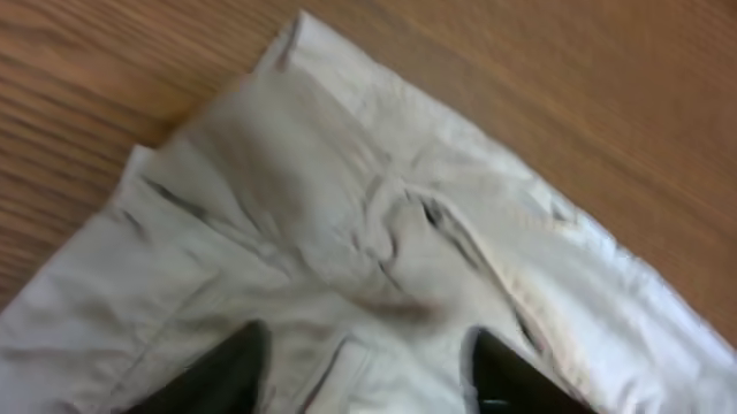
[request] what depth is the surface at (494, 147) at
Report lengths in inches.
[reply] I'd say 8.7 in.
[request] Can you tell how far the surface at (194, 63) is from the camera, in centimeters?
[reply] Around 17.1 cm.
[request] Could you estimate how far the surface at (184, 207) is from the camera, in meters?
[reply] Approximately 0.163 m.
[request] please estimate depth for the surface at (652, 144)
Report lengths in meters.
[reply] The depth is 0.261 m.
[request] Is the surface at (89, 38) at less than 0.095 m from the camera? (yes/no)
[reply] No
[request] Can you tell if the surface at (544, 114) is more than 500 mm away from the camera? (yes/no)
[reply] No
